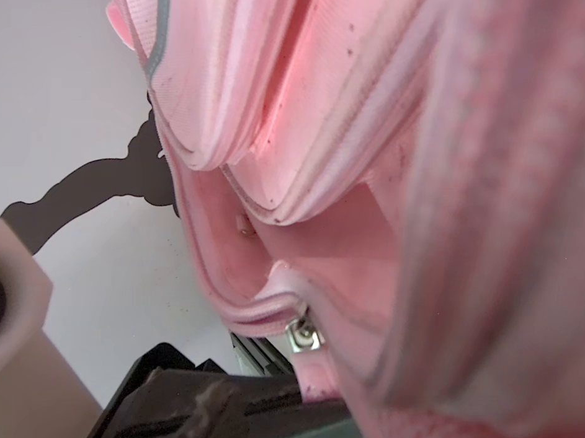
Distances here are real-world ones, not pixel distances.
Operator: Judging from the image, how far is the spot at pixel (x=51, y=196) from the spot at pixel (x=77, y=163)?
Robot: 46 mm
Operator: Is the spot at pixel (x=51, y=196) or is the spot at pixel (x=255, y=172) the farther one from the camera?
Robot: the spot at pixel (x=51, y=196)
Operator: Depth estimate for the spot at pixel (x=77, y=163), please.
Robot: 617 mm
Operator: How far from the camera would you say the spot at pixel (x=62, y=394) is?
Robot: 164 mm
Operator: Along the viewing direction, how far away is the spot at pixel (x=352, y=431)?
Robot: 122 mm
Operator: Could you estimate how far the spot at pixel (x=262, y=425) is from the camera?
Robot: 126 mm
